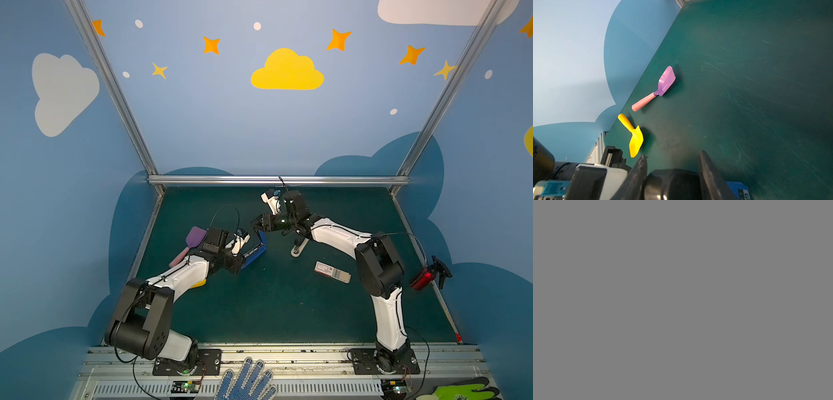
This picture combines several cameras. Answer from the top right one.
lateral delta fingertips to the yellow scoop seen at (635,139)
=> Roughly 11 centimetres left.
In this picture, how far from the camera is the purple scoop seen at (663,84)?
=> It's 37 centimetres away.
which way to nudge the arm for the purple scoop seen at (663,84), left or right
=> I'm going with left.
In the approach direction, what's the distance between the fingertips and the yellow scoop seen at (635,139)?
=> 21 centimetres along the approach axis.
